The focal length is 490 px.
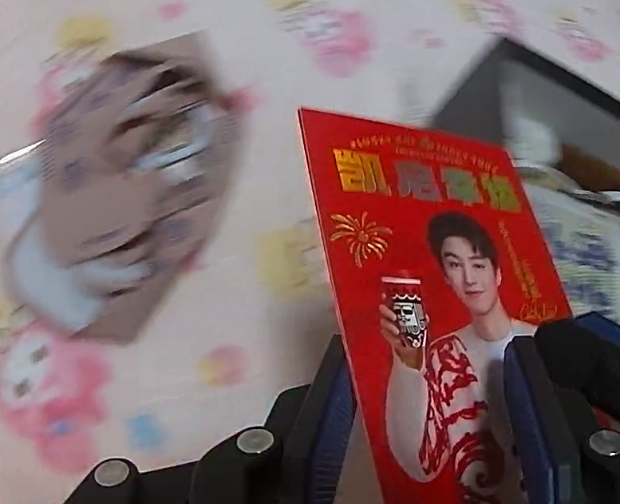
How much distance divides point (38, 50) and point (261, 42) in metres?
0.166

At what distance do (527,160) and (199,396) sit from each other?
0.264 metres

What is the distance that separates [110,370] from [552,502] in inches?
8.70

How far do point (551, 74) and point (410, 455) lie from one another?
11.70 inches

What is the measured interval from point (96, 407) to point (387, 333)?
18.1cm

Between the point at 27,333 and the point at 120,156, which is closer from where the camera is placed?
the point at 27,333

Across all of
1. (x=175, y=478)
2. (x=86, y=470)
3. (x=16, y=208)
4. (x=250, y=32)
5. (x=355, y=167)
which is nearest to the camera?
(x=175, y=478)

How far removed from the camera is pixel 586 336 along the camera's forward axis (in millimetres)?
108

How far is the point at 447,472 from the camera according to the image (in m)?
0.099

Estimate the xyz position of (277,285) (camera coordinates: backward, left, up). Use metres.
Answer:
(-0.281, 0.019, -0.019)

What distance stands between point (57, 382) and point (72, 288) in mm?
49

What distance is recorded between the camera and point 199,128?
29.3cm

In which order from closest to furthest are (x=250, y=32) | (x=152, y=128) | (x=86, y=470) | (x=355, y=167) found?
1. (x=355, y=167)
2. (x=86, y=470)
3. (x=152, y=128)
4. (x=250, y=32)

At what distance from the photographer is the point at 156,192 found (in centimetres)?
27.2

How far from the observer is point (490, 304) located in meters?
0.124

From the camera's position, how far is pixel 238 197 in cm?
29.4

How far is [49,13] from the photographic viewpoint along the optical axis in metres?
0.283

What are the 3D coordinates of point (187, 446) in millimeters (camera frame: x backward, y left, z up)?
(-232, 66, -98)

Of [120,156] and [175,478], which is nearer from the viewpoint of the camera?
[175,478]

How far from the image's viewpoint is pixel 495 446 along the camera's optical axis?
10.5 centimetres

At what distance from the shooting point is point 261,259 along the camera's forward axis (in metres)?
0.283

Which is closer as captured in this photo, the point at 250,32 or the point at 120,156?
the point at 120,156

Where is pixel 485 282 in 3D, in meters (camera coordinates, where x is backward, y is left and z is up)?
(-0.127, -0.047, -0.009)
